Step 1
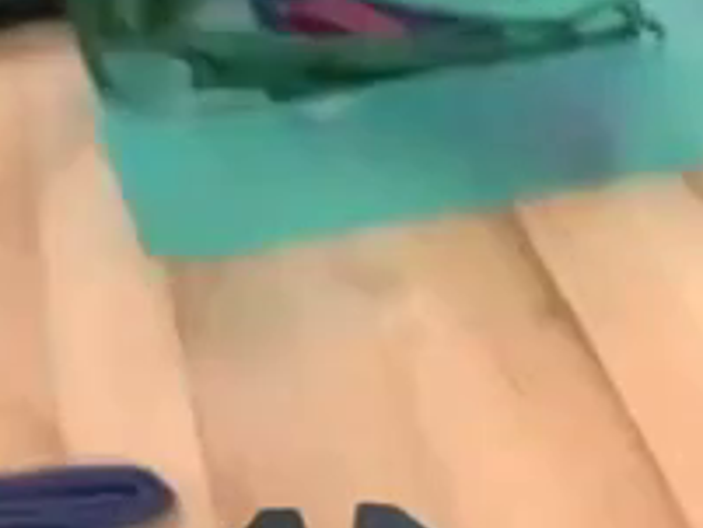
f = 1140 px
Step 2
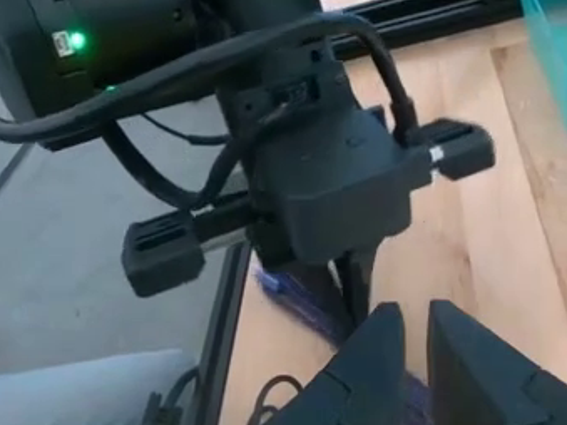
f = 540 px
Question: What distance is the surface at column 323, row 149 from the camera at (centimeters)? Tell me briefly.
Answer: Close to 20.6 cm.

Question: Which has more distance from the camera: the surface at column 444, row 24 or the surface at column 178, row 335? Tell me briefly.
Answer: Looks like the surface at column 178, row 335.

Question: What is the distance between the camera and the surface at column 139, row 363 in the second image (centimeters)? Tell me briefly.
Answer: About 66.6 cm.

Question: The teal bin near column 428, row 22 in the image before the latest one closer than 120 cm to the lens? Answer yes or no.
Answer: Yes.

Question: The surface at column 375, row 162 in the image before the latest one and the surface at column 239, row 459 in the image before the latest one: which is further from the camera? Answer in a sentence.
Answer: The surface at column 375, row 162 in the image before the latest one is more distant.

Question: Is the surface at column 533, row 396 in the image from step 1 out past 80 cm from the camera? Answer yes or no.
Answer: No.

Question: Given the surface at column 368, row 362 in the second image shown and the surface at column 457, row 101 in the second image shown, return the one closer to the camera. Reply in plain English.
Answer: Looks like the surface at column 368, row 362 in the second image shown.

